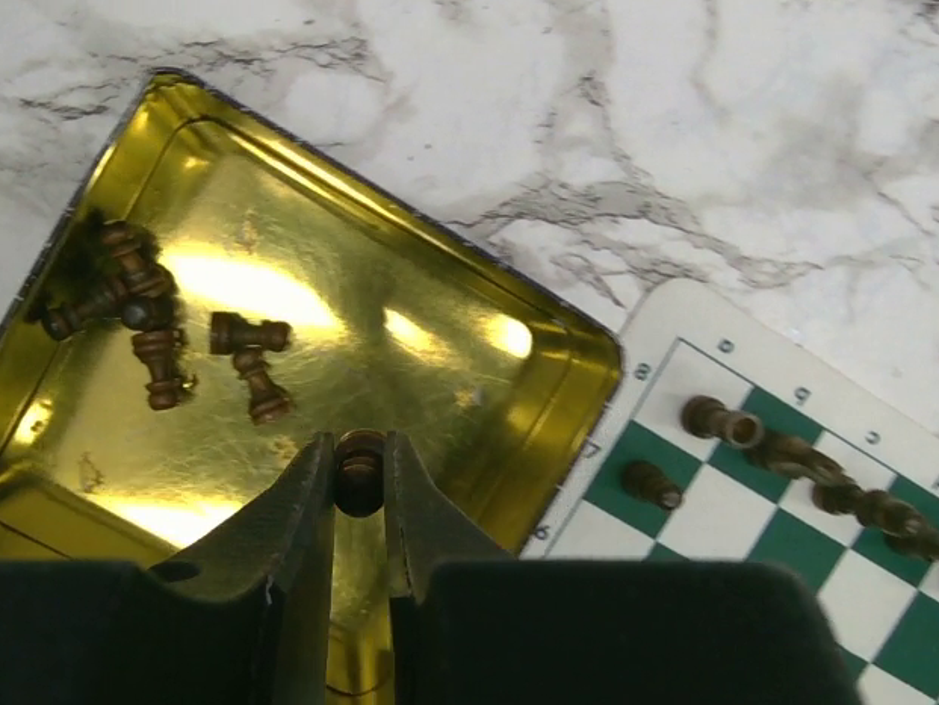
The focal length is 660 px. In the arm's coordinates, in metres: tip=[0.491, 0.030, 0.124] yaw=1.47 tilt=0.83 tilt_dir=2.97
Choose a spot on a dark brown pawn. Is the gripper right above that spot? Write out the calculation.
Dark brown pawn: at (233, 333)
Spot straight below the gripper: (350, 401)
Offset right in the image ≈ -0.042 m
Offset up in the image ≈ 0.026 m
Image right, in the arm's axes = (cos(yaw), sin(yaw)) = (cos(1.47), sin(1.47)) = (0.101, 0.995)
Image up, in the arm's axes = (-sin(yaw), cos(yaw)) = (-0.995, 0.101)
Move = offset right × image right + offset up × image up = -0.042 × (0.101, 0.995) + 0.026 × (-0.995, 0.101) = (-0.030, -0.039) m
Target = tip + move = (0.491, 0.030) + (-0.030, -0.039) = (0.461, -0.009) m
Distance to move = √((-0.030)² + (-0.039)²) = 0.049 m
Lined up (within 0.02 m)? 0.049 ≥ 0.02, so no
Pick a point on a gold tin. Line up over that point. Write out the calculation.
Gold tin: at (442, 354)
Spot straight below the gripper: (350, 401)
Offset right in the image ≈ 0.034 m
Offset up in the image ≈ 0.018 m
Image right, in the arm's axes = (cos(yaw), sin(yaw)) = (cos(1.47), sin(1.47)) = (0.101, 0.995)
Image up, in the arm's axes = (-sin(yaw), cos(yaw)) = (-0.995, 0.101)
Move = offset right × image right + offset up × image up = 0.034 × (0.101, 0.995) + 0.018 × (-0.995, 0.101) = (-0.014, 0.036) m
Target = tip + move = (0.491, 0.030) + (-0.014, 0.036) = (0.477, 0.066) m
Distance to move = √((-0.014)² + 0.036²) = 0.039 m
Lined up before the move (within 0.02 m)? 0.039 ≥ 0.02, so no
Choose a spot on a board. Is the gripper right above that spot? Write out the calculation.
Board: at (932, 649)
Spot straight below the gripper: (350, 401)
Offset right in the image ≈ 0.247 m
Offset up in the image ≈ -0.108 m
Image right, in the arm's axes = (cos(yaw), sin(yaw)) = (cos(1.47), sin(1.47)) = (0.101, 0.995)
Image up, in the arm's axes = (-sin(yaw), cos(yaw)) = (-0.995, 0.101)
Move = offset right × image right + offset up × image up = 0.247 × (0.101, 0.995) + (-0.108) × (-0.995, 0.101) = (0.132, 0.235) m
Target = tip + move = (0.491, 0.030) + (0.132, 0.235) = (0.623, 0.265) m
Distance to move = √(0.132² + 0.235²) = 0.270 m
Lined up (within 0.02 m)? 0.270 ≥ 0.02, so no
